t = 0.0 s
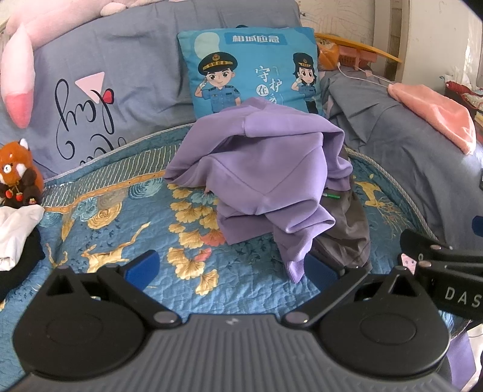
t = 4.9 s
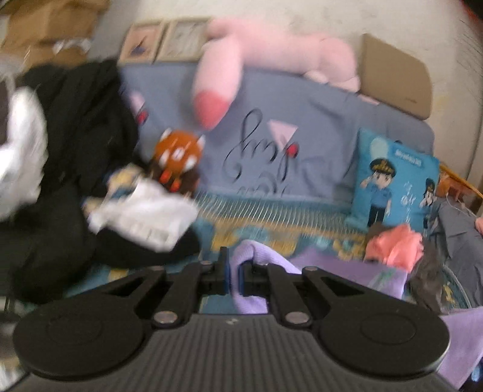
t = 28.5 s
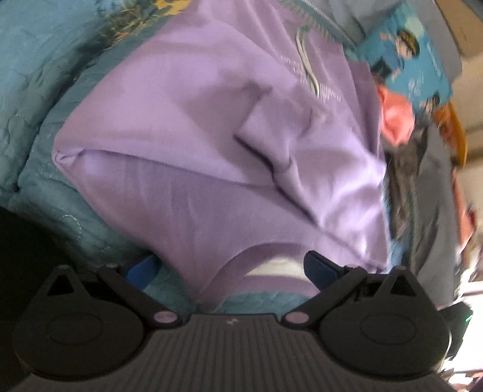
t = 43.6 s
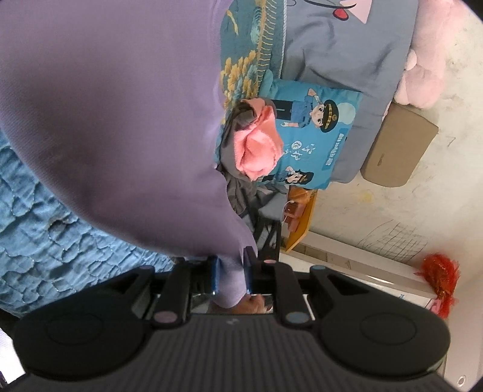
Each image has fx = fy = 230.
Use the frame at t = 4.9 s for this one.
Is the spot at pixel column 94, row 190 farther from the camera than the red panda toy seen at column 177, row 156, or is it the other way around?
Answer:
red panda toy seen at column 177, row 156
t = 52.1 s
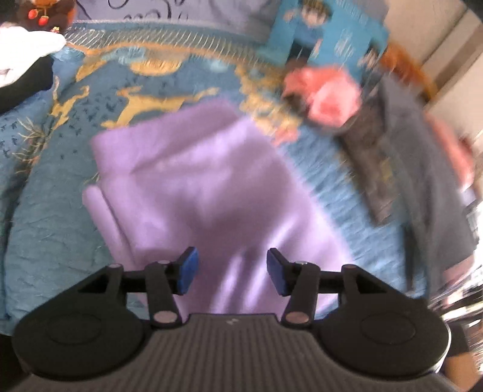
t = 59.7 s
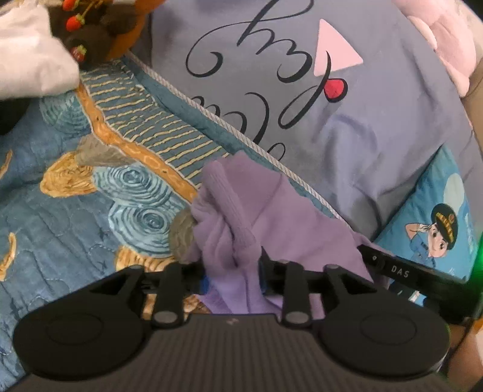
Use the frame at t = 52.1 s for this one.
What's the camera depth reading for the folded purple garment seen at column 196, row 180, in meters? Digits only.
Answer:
0.212
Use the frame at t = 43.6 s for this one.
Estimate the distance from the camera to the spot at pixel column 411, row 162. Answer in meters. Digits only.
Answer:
0.754
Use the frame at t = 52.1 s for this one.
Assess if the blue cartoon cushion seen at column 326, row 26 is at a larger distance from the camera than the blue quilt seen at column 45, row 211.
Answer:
yes
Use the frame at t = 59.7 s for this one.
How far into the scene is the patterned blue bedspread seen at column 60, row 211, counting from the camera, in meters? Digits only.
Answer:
0.152
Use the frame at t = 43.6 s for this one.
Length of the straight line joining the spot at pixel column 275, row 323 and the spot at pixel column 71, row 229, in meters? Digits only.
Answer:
0.174
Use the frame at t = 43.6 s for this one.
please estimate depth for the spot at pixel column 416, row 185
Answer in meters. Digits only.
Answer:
0.887
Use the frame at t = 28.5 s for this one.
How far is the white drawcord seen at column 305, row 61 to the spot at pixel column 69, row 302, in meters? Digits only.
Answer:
0.411
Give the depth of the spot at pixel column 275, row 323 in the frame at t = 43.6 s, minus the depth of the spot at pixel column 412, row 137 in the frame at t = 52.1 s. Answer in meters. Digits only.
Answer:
-0.433
